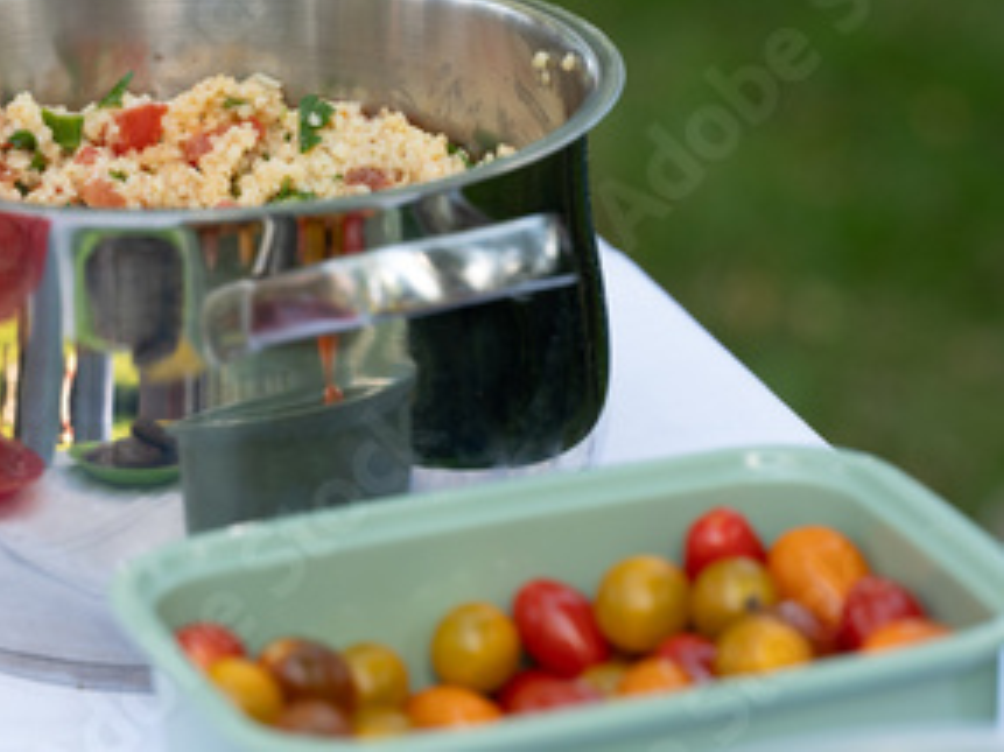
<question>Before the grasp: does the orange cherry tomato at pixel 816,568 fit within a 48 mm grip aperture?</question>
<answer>Yes</answer>
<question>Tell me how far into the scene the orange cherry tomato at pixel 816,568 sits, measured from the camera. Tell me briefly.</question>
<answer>Looking through the camera, the orange cherry tomato at pixel 816,568 is about 798 mm away.</answer>
